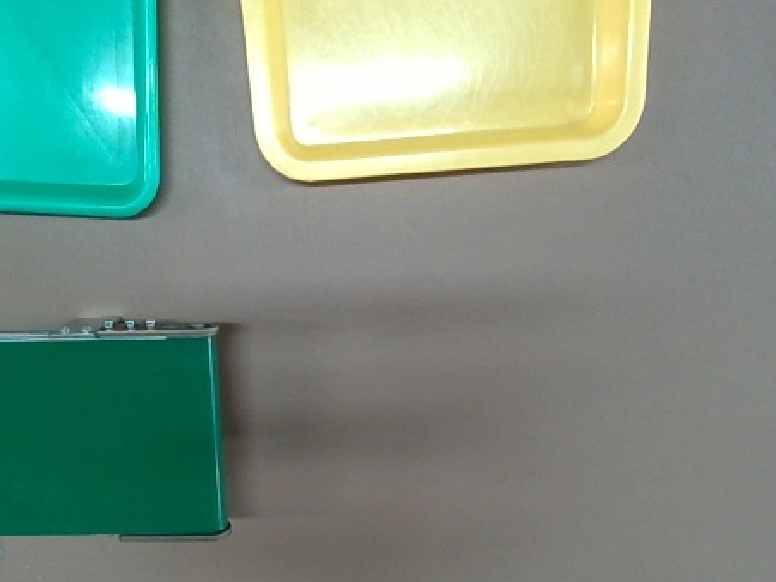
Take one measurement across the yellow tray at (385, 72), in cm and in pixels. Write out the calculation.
True span ~ 26.5 cm
Edges: (249, 78), (644, 78)
Span in pixels = 644 - 249 = 395 px
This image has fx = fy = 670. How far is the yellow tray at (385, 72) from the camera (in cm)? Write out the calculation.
Distance = focal length * true span / span in pixels = 670 * 26.5 / 395 = 44.9 cm
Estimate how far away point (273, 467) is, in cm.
55.1
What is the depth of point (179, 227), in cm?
49.6
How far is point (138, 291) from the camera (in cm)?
51.0
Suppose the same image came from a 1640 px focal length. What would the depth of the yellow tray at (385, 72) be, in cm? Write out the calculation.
Distance = focal length * true span / span in pixels = 1640 * 26.5 / 395 = 110.0 cm
